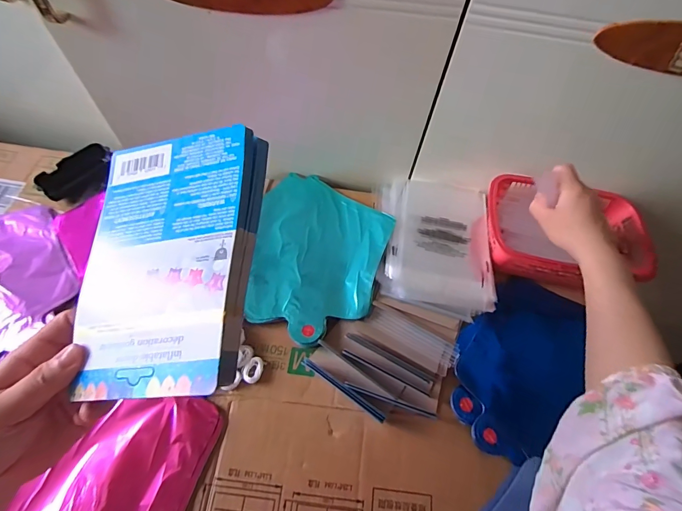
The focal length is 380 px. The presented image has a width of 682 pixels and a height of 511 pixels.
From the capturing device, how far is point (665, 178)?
0.599 metres

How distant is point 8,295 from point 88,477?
267 mm

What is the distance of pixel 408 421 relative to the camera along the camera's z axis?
455 mm

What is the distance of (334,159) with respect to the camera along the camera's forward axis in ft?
2.193

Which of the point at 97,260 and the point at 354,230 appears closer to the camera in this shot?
the point at 97,260

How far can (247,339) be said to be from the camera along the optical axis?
490mm

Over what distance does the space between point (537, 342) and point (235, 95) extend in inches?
23.70

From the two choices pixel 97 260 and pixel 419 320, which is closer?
pixel 97 260

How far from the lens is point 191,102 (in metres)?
0.519

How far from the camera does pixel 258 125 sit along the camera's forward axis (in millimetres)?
604

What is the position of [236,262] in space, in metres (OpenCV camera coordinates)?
(-0.064, 0.004, 0.234)

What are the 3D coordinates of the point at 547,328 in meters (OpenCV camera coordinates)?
(0.322, 0.113, 0.593)

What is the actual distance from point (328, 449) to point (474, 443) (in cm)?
17.0

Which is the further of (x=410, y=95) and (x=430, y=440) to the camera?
(x=410, y=95)

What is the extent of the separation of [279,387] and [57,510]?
25.0 centimetres

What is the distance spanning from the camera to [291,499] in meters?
0.416

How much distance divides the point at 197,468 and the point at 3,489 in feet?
0.671

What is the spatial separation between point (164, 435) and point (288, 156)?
44.1 cm

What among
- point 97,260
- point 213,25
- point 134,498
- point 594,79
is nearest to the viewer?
point 97,260

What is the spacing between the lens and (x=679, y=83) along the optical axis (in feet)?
1.725

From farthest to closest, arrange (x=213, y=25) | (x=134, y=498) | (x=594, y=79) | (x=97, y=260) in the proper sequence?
(x=594, y=79) → (x=213, y=25) → (x=134, y=498) → (x=97, y=260)

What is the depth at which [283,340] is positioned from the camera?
493mm

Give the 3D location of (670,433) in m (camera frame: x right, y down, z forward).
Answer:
(0.245, 0.133, 0.283)
